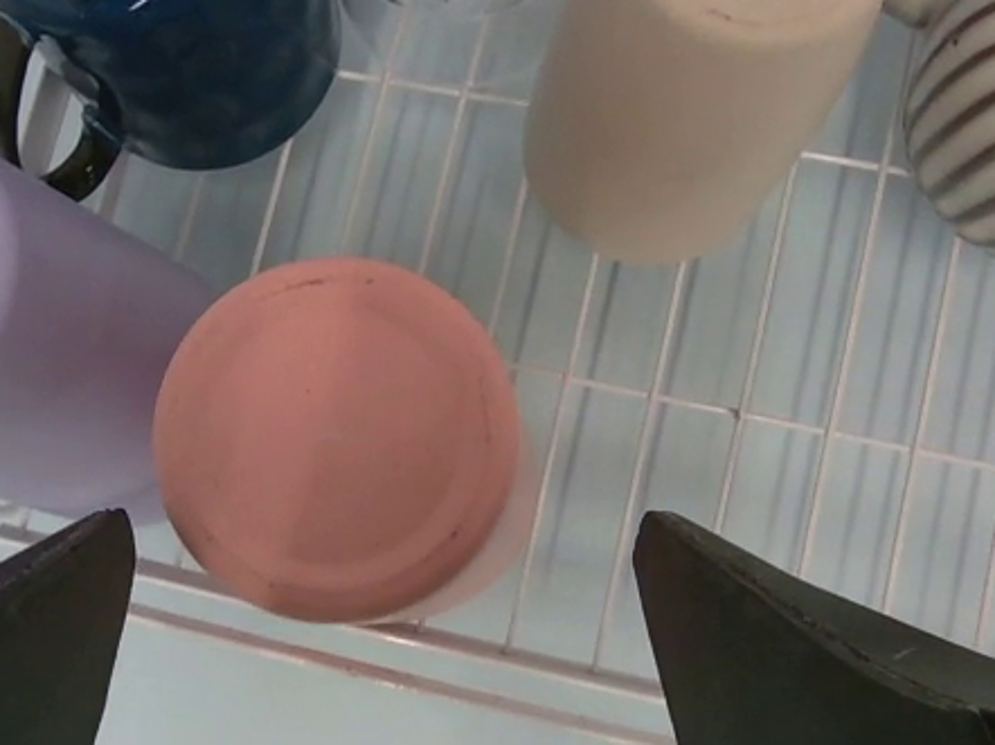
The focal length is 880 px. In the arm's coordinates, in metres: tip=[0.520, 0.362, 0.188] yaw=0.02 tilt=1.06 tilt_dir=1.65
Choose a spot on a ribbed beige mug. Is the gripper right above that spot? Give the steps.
Ribbed beige mug: at (721, 10)
Spot straight below the gripper: (381, 530)
Gap right in the image ≈ 0.065 m
Gap up in the image ≈ 0.100 m
Image right, in the arm's axes = (cos(yaw), sin(yaw)) = (cos(0.02), sin(0.02)) = (1.000, 0.020)
Image up, in the arm's axes = (-sin(yaw), cos(yaw)) = (-0.020, 1.000)
Move = gap right * image right + gap up * image up = 0.065 * (1.000, 0.020) + 0.100 * (-0.020, 1.000) = (0.063, 0.101) m
Goal = tip + move = (0.520, 0.362) + (0.063, 0.101) = (0.583, 0.463) m
Distance to move = sqrt(0.063^2 + 0.101^2) = 0.119 m
Lined up (within 0.02 m)? 0.119 >= 0.02, so no
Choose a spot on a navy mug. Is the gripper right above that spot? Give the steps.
Navy mug: at (181, 3)
Spot straight below the gripper: (381, 530)
Gap right in the image ≈ -0.051 m
Gap up in the image ≈ 0.126 m
Image right, in the arm's axes = (cos(yaw), sin(yaw)) = (cos(0.02), sin(0.02)) = (1.000, 0.020)
Image up, in the arm's axes = (-sin(yaw), cos(yaw)) = (-0.020, 1.000)
Move = gap right * image right + gap up * image up = -0.051 * (1.000, 0.020) + 0.126 * (-0.020, 1.000) = (-0.054, 0.125) m
Goal = tip + move = (0.520, 0.362) + (-0.054, 0.125) = (0.466, 0.487) m
Distance to move = sqrt((-0.054)^2 + 0.125^2) = 0.136 m
Lined up (within 0.02 m)? 0.136 >= 0.02, so no
